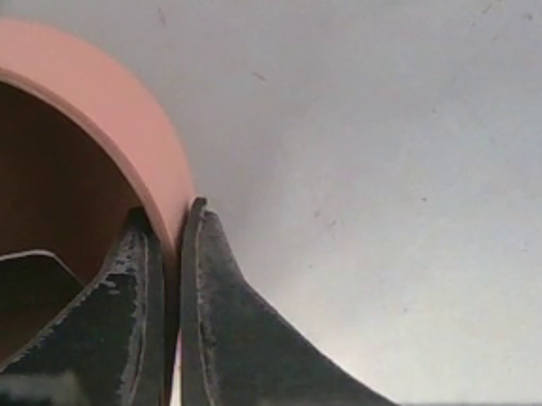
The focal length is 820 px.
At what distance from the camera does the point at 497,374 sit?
0.637ft

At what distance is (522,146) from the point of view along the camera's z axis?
0.178 metres

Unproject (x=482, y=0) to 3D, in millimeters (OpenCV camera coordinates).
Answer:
(43, -41, 169)

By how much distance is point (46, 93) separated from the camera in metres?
0.145

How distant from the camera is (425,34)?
6.71 inches

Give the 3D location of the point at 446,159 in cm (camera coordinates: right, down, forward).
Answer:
(3.7, -1.0, 17.9)

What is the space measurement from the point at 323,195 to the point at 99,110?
0.056m

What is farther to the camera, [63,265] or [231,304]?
[63,265]

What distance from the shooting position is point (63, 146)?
0.548 ft

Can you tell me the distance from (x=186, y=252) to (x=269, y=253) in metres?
0.065

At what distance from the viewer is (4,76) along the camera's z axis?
147mm

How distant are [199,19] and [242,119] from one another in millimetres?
23

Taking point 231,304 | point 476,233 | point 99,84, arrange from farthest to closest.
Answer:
point 476,233 > point 99,84 > point 231,304

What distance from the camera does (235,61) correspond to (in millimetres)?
171

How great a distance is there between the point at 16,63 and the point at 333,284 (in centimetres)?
8.5

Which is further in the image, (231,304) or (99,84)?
(99,84)

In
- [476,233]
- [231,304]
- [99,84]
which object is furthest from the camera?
[476,233]

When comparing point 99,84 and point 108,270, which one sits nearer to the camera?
point 108,270

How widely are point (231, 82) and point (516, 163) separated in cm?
6.3

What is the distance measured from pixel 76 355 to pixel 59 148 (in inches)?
3.64

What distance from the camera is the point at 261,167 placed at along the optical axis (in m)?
0.178

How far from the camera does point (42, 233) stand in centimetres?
17.5

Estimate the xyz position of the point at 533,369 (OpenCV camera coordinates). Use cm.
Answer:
(5.8, 3.7, 19.4)
